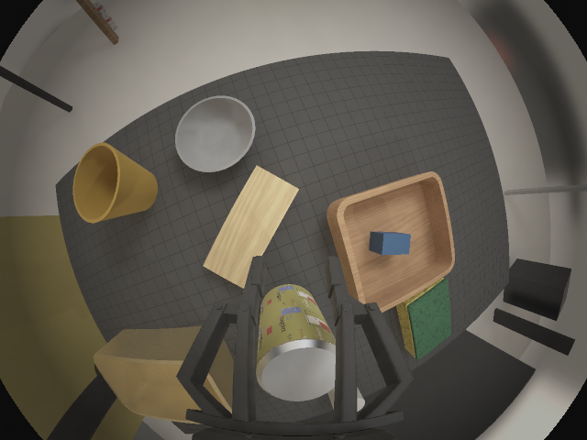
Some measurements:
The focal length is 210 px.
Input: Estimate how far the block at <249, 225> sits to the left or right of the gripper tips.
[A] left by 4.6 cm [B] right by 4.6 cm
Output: [A]
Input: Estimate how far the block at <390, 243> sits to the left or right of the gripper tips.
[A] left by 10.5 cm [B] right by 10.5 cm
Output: [B]
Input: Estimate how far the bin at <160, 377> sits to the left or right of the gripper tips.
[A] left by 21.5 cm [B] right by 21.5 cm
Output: [A]
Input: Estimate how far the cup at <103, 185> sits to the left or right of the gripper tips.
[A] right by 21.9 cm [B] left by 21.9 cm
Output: [B]
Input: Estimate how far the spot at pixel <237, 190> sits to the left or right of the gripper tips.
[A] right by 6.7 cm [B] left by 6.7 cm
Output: [B]
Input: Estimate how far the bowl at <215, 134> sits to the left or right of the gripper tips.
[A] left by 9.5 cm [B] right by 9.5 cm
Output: [A]
